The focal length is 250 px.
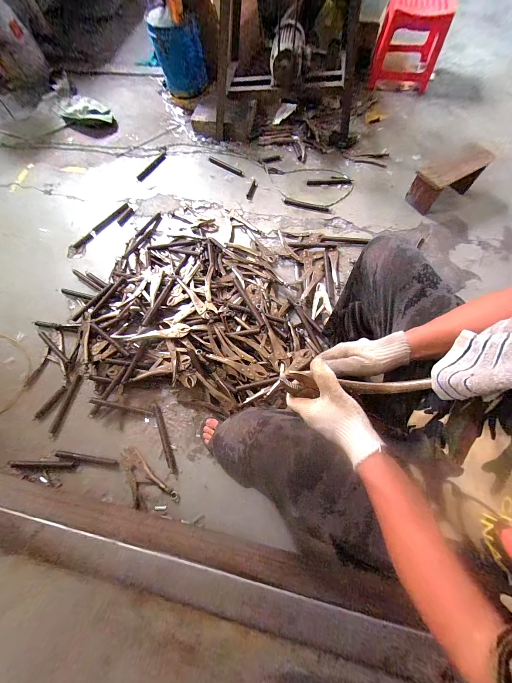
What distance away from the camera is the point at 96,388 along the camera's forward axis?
2.763 feet

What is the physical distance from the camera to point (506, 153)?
3.681 feet

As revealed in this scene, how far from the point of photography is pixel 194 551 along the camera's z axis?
1.682ft

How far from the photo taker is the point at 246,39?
146.9 cm

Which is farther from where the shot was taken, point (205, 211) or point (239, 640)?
point (205, 211)

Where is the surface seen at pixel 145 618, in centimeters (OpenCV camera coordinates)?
(-17.5, 44.0, 39.4)

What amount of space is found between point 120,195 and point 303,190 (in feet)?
2.894

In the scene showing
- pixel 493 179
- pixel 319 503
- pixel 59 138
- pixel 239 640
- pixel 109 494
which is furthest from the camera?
pixel 59 138

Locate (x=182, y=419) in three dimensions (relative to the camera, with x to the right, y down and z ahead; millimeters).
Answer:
(-248, 261, 831)

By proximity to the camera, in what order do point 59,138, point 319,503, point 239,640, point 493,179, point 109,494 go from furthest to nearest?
point 59,138
point 493,179
point 109,494
point 239,640
point 319,503

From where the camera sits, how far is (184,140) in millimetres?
1331

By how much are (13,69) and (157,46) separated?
1054 mm

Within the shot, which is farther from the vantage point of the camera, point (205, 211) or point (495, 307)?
point (205, 211)

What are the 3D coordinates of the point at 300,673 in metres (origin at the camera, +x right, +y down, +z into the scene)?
(0.066, 0.490, 0.366)

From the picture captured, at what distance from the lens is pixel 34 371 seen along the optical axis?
898 mm

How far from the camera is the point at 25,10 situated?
1472 mm

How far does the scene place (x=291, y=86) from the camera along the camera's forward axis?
3.873ft

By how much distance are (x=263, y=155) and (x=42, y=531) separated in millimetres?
1593

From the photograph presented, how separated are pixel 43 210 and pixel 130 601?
1540 mm

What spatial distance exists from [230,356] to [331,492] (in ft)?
1.722

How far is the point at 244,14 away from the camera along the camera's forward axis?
142.3 centimetres

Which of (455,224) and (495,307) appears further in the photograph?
(455,224)

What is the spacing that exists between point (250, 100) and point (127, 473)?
1.694 metres
